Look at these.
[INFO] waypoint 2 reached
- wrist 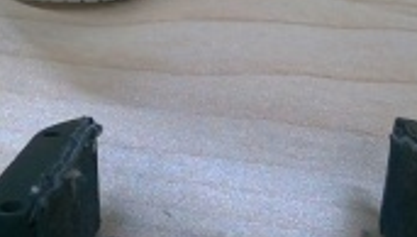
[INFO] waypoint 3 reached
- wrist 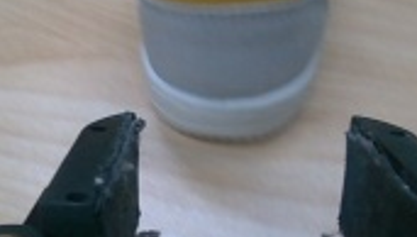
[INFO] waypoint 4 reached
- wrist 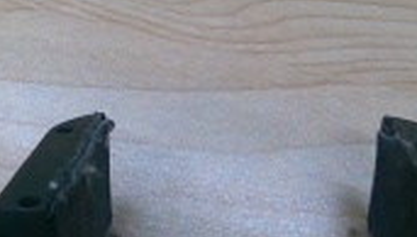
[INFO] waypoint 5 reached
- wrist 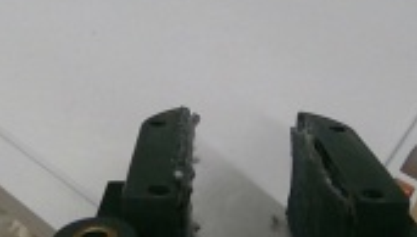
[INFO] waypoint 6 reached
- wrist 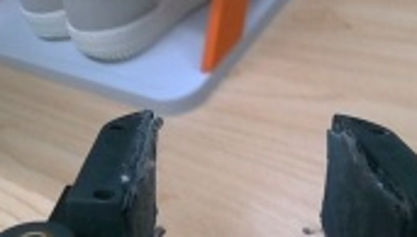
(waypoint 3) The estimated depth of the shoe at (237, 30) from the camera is 146 millimetres.
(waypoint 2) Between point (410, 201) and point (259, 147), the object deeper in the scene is point (259, 147).
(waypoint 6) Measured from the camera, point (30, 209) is 277 millimetres away.
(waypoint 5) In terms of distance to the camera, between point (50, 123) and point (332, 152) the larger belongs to point (50, 123).
